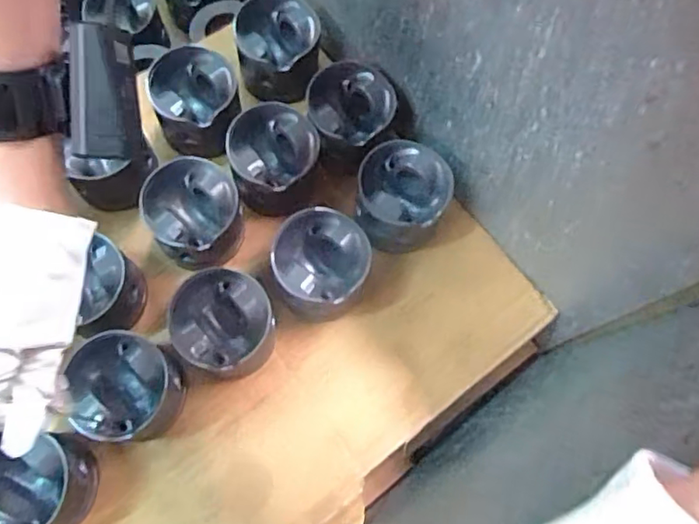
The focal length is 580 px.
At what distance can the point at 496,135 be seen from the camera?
506 mm

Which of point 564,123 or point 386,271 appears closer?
point 564,123

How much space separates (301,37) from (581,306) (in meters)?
0.389

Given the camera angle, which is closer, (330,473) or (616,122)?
(616,122)

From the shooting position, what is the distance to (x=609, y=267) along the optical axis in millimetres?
488

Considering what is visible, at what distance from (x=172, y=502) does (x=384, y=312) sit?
262mm

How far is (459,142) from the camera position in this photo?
1.833 ft

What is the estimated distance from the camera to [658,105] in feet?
1.174

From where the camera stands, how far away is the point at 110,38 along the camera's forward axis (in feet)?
0.980

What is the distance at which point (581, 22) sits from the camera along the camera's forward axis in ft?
1.205

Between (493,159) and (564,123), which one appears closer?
(564,123)

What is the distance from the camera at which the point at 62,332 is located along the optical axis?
33.1 cm

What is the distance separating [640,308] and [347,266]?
24.9 centimetres

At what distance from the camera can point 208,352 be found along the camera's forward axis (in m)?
0.490

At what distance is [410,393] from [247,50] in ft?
1.247

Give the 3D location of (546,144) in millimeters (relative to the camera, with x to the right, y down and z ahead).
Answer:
(153, -91, 462)

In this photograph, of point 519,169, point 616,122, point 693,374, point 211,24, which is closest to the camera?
point 693,374

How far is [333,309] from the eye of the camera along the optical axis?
22.95 inches

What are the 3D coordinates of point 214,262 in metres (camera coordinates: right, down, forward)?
(-0.136, 0.000, 0.579)

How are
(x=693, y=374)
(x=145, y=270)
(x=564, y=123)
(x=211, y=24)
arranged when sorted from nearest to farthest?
(x=693, y=374) < (x=564, y=123) < (x=145, y=270) < (x=211, y=24)

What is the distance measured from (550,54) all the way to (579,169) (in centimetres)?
9.3

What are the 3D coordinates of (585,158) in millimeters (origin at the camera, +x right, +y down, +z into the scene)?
(173, -76, 437)

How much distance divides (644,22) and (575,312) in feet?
0.978
